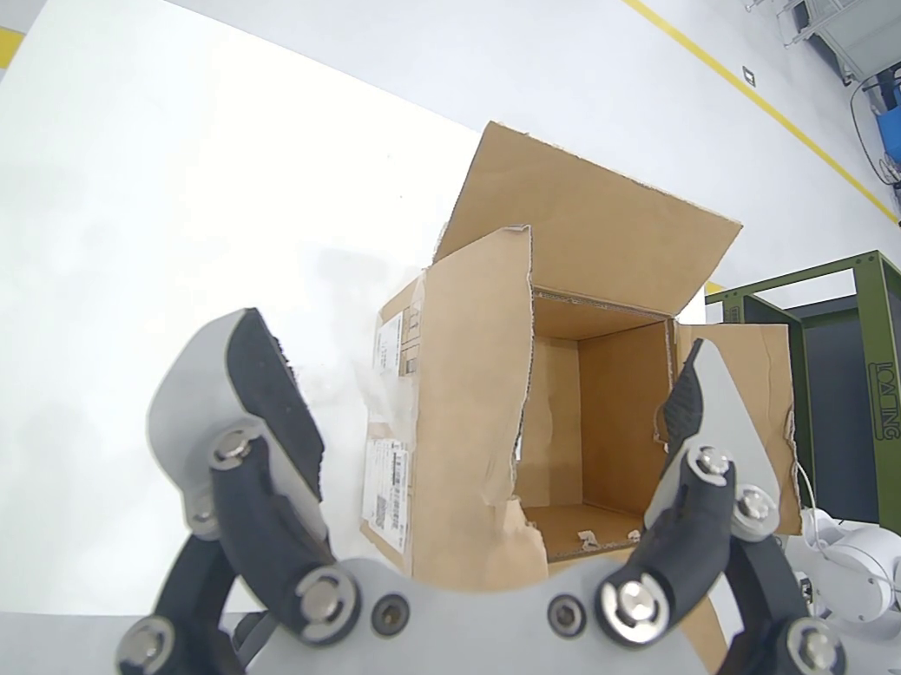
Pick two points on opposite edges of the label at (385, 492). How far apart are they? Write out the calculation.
True size ≈ 8.5 cm
Opposite edges: (385, 539), (386, 439)
Apparent size = √((386 - 385)² + (539 - 439)²) = 100 px
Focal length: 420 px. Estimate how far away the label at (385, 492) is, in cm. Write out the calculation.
Distance = focal length · true size / apparent size = 420 · 8.5 / 100 = 35.7 cm
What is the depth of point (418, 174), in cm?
53.5
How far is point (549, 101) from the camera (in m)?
1.576
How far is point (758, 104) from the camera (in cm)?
246.0
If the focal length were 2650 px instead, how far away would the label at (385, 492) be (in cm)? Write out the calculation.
Distance = focal length · true size / apparent size = 2650 · 8.5 / 100 = 225.2 cm
